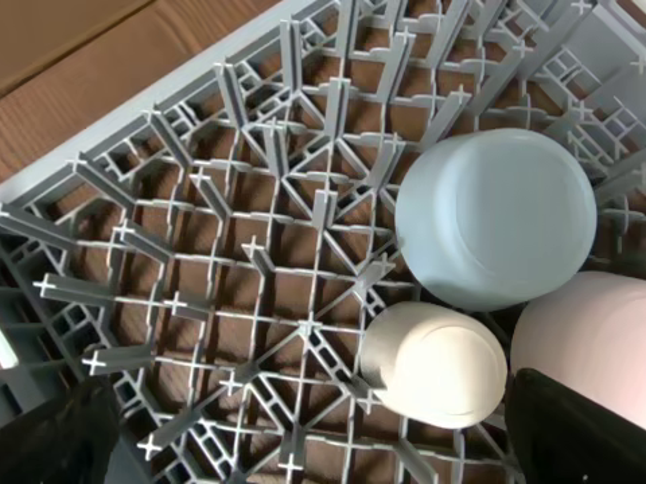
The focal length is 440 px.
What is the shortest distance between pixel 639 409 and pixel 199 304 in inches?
10.17

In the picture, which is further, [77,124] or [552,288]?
[77,124]

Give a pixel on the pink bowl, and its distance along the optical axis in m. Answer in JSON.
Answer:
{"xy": [631, 356], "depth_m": 0.242}

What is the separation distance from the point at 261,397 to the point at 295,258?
10.5 cm

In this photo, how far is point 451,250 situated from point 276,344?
14.7cm

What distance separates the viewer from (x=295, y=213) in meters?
0.346

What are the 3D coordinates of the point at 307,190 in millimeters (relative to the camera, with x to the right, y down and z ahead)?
(-13, -41, 346)

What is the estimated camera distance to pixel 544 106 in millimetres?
368

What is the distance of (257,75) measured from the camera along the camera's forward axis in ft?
1.180

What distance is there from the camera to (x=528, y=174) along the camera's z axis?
256mm

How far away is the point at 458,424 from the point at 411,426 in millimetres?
99

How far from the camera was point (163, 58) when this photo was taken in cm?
37.5

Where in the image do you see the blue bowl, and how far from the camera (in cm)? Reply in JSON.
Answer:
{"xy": [497, 214], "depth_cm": 25.2}

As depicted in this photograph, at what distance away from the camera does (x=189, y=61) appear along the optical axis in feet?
1.148

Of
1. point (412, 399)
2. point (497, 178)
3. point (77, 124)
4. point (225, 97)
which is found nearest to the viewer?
point (412, 399)

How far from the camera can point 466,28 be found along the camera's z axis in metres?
0.369

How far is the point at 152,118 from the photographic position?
0.985 feet

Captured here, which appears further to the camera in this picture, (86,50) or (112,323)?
(86,50)

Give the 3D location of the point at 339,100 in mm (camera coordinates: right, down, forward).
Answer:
(12, -102, 317)

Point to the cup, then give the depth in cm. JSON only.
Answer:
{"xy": [436, 366], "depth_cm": 22.6}
